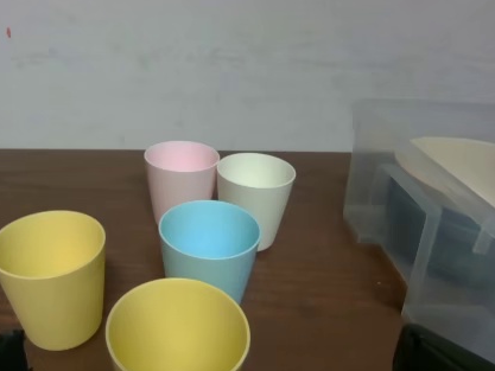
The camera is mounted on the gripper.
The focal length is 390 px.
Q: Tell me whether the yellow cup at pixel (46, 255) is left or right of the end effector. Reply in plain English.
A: With the gripper as reference, the yellow cup at pixel (46, 255) sits to the left.
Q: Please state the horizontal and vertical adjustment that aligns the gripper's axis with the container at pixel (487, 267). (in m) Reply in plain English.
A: To center the container at pixel (487, 267) on the tool axis, the gripper moves 0.172 meters right and 0.060 meters down.
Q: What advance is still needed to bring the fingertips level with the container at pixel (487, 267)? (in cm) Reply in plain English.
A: Only counting the approach direction, the container at pixel (487, 267) is forward of the fingertip plane by 12.2 centimeters.
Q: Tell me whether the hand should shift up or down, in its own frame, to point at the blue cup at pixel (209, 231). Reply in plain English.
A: In the end effector's frame, the vertical direction toward the blue cup at pixel (209, 231) is down.
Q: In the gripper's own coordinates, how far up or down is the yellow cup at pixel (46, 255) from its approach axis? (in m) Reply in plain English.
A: The up/down offset of the yellow cup at pixel (46, 255) from the tool axis, in the tool frame, is 0.088 meters down.
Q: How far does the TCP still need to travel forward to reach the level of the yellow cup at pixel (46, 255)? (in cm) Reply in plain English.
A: Ignoring sideways offset, the yellow cup at pixel (46, 255) is ahead of the fingertips along the approach axis by 17.8 centimeters.
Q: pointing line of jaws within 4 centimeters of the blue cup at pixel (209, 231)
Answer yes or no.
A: no
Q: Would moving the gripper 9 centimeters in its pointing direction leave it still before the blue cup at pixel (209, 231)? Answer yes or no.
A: yes
